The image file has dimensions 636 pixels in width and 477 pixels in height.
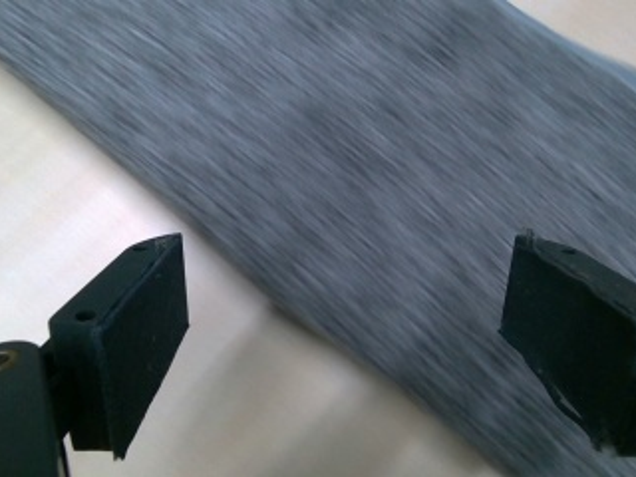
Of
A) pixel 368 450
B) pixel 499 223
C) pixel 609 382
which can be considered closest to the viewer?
pixel 609 382

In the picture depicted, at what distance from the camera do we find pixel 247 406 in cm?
11.8

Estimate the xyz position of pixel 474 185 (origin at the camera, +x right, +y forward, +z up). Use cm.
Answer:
(5.0, 13.9, 1.7)

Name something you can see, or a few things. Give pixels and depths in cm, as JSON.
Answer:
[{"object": "towel", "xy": [402, 169], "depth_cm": 13.9}]

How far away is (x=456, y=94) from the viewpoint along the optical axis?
149mm

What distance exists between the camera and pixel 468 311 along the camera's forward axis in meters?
0.128

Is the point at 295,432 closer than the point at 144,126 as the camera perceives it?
Yes

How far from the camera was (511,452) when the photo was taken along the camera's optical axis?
0.382 feet

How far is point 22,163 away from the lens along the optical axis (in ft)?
0.460

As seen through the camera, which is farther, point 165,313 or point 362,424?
point 362,424

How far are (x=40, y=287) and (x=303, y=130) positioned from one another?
3.73 inches

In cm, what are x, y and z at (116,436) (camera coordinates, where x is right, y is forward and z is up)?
(-3.3, 6.8, -3.2)

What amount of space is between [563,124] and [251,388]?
0.134 metres

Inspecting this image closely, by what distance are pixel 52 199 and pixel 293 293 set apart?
84mm

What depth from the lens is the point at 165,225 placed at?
0.135 m

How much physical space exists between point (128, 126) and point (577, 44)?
0.162 meters

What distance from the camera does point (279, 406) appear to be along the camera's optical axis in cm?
11.9

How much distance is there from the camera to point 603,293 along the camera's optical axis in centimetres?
7.2
